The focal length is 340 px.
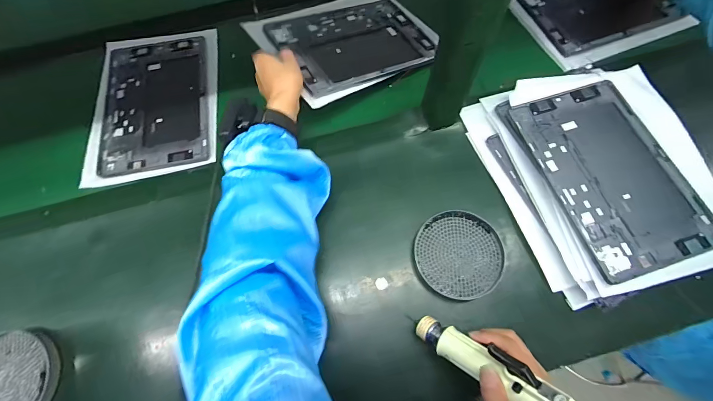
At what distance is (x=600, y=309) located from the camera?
426 millimetres

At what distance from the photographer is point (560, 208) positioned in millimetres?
431

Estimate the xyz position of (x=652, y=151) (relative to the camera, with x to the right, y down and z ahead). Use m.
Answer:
(0.397, -0.066, 0.457)

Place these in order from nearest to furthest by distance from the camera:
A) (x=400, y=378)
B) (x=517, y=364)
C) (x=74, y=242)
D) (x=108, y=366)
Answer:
1. (x=517, y=364)
2. (x=400, y=378)
3. (x=74, y=242)
4. (x=108, y=366)

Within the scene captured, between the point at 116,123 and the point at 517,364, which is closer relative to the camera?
the point at 517,364

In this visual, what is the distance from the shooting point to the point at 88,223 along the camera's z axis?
0.463 meters

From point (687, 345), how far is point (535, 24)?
59.7 centimetres

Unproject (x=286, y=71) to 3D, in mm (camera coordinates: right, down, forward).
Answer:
(-94, -171, 443)

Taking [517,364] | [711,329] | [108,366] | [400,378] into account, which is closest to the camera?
[517,364]

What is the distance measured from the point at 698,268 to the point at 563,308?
17.9cm

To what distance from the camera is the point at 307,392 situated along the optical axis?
0.760ft

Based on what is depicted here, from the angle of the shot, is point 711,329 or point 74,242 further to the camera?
point 711,329

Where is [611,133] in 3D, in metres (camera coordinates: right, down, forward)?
(0.348, -0.091, 0.464)

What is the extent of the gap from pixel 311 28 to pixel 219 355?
50.2cm

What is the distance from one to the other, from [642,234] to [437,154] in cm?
26.4

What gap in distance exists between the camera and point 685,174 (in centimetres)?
44.4

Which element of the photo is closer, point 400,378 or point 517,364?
point 517,364

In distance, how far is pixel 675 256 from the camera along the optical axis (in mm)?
403

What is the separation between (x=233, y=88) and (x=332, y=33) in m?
0.191

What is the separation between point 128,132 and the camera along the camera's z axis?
534 mm

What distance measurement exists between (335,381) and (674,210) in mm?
469

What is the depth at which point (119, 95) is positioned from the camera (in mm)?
559

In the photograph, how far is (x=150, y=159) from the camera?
1.674ft
